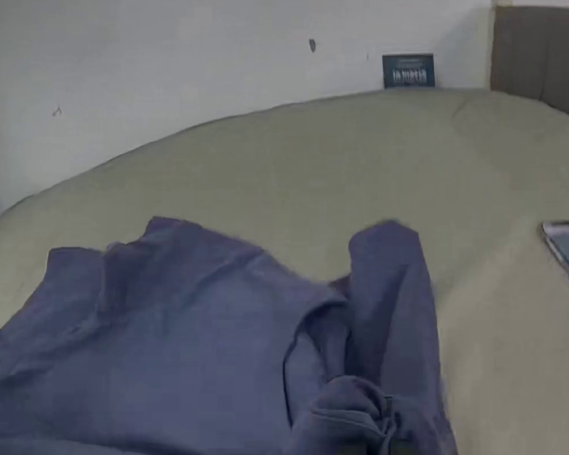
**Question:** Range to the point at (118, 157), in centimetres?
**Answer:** Roughly 109.8 centimetres from the viewpoint.

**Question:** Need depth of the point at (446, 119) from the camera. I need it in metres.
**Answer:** 0.615 metres.

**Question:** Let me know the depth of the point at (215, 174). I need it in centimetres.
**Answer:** Around 59.4 centimetres.

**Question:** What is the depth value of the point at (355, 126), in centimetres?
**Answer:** Estimated at 66.6 centimetres.

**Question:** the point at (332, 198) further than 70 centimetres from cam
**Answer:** no

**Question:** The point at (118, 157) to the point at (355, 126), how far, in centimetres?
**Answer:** Approximately 85.6 centimetres.

